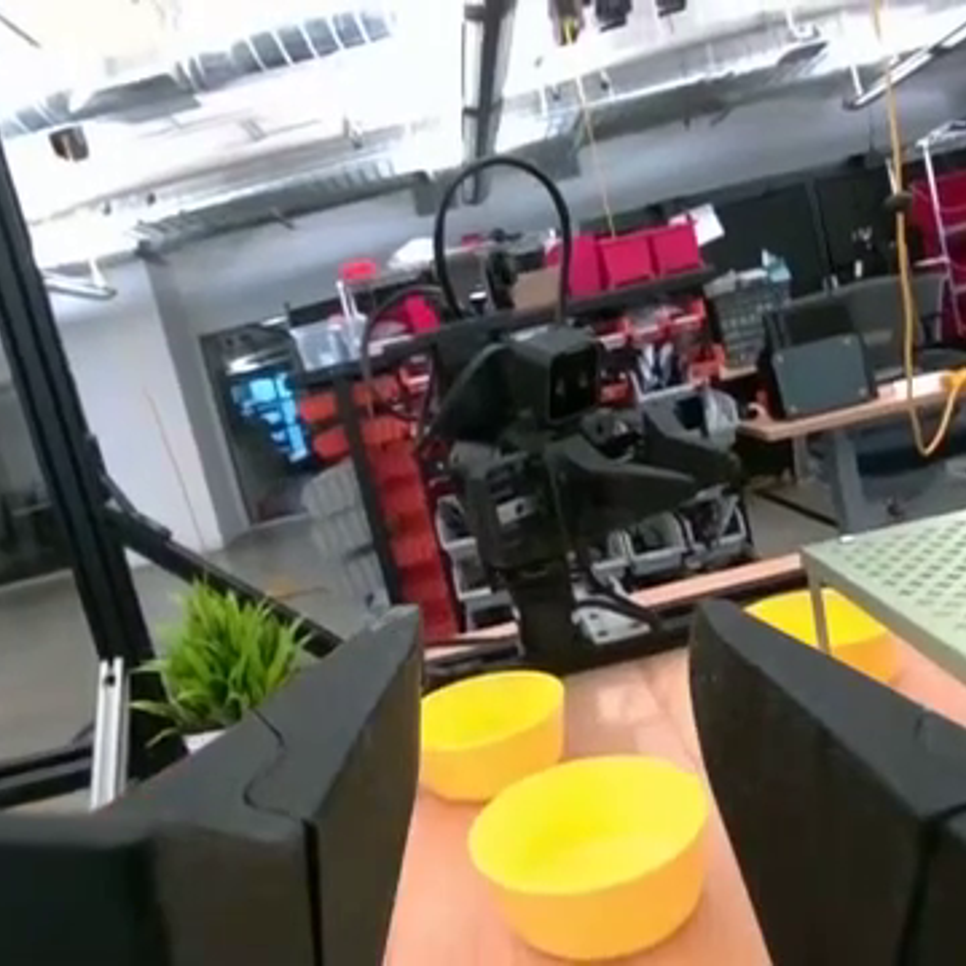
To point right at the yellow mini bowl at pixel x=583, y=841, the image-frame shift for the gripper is down.
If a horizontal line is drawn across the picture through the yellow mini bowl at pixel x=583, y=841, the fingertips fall above it.
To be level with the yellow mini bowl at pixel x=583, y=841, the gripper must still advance 10.7 inches.
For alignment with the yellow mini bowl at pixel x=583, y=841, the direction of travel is right.
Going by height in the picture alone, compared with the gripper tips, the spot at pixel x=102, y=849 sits lower.
